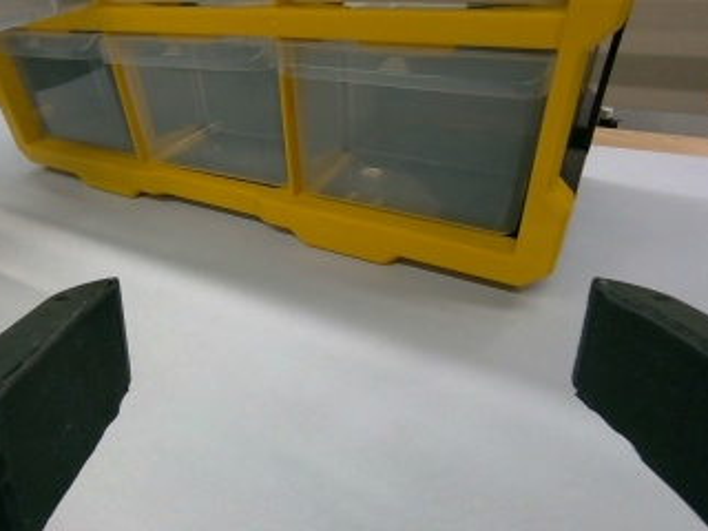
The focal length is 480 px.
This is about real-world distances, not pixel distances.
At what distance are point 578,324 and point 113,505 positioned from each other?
7.66 inches

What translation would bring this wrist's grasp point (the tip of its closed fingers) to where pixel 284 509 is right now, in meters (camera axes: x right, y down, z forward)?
(-0.020, 0.071, 0.037)

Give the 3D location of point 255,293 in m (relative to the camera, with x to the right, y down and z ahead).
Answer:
(-0.050, 0.014, 0.237)

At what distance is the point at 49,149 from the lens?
338mm

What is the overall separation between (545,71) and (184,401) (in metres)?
0.180

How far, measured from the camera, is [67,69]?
301 millimetres

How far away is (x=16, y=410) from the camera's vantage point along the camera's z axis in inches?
2.30

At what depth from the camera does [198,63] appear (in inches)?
9.28

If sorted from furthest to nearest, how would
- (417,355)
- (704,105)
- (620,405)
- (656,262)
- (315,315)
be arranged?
(704,105)
(656,262)
(315,315)
(417,355)
(620,405)

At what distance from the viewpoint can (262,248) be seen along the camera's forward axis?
268 mm

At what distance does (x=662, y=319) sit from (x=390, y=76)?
0.147m

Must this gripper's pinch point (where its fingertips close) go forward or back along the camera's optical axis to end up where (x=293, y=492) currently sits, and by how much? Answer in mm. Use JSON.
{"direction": "forward", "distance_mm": 42}

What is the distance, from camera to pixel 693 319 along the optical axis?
81 millimetres

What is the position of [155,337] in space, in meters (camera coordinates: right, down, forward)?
(-0.090, 0.033, 0.211)

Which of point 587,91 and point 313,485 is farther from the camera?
point 587,91

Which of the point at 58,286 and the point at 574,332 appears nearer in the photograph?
the point at 574,332

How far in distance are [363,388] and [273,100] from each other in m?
0.151

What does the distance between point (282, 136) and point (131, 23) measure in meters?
0.102

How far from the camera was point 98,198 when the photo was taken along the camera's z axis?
0.323m

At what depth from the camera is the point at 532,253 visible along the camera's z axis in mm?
213

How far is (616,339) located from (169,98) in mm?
267

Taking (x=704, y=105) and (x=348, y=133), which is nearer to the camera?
(x=348, y=133)

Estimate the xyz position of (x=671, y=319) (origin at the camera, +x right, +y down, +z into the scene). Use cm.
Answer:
(5.0, 0.9, 8.1)

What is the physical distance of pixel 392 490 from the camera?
0.155 metres

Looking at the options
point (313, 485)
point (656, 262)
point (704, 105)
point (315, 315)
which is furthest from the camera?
point (704, 105)

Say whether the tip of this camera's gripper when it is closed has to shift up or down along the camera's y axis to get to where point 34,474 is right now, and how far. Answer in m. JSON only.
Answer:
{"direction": "down", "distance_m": 0.022}

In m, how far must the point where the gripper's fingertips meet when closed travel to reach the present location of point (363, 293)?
0.124
